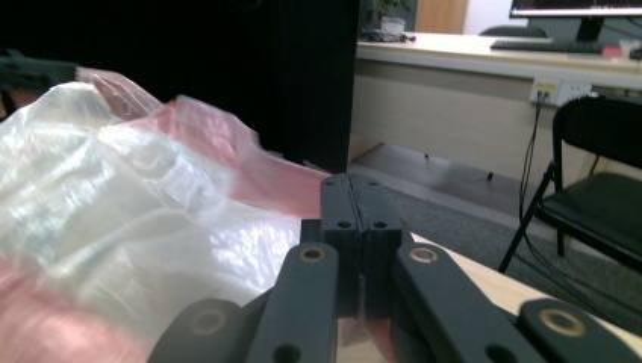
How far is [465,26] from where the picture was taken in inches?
145.73

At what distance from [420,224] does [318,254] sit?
1.567 metres

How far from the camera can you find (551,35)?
5.677 ft

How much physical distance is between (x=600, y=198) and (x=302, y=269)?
1220mm

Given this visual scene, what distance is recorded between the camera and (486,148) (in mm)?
1429

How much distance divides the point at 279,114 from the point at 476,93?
0.878 m

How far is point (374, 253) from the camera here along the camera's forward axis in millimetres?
79

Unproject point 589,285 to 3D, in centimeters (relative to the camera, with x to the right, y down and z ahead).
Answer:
(99.9, 38.2, 120.5)

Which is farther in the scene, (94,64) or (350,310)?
(94,64)

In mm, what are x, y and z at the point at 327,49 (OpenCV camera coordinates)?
(33, -545, 1344)

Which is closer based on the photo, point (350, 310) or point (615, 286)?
point (350, 310)

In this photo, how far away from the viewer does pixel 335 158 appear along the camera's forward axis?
5.239ft

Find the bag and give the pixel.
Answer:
[129,204]

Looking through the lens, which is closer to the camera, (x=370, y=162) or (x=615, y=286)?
(x=615, y=286)

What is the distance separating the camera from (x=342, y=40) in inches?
51.06

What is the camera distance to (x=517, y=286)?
415 millimetres

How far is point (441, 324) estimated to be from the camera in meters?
0.052

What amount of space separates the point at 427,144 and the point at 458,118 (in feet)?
0.673
